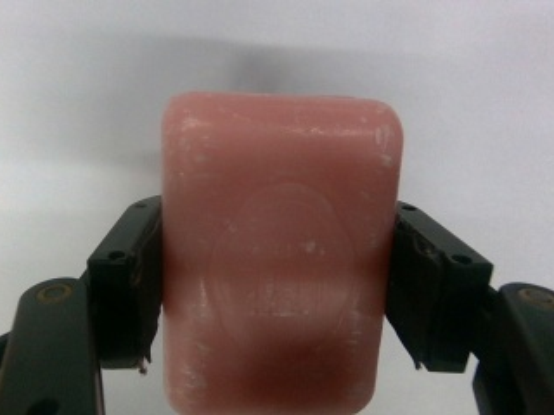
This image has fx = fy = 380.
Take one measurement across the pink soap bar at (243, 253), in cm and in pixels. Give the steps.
Real size: about 4.8 cm
Endpoints: (165, 252), (388, 255)
Size in pixels = sqrt((388 - 165)^2 + (255 - 252)^2) = 223 px
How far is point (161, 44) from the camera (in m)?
0.128
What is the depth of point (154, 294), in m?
0.079
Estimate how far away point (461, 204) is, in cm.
15.4
